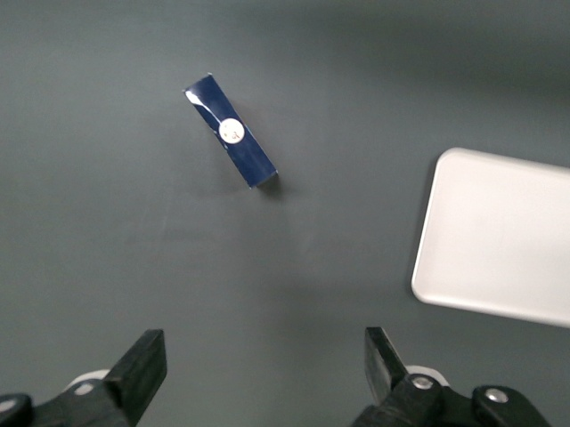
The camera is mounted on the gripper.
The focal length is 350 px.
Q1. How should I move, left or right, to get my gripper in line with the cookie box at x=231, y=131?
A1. left

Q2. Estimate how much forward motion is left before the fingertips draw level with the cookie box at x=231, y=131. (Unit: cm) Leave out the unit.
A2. 31.7

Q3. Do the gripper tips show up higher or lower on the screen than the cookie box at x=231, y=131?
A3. lower

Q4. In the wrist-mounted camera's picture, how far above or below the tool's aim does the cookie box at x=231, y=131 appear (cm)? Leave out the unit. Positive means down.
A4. -11.7

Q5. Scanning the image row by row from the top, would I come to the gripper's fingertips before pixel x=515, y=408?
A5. yes

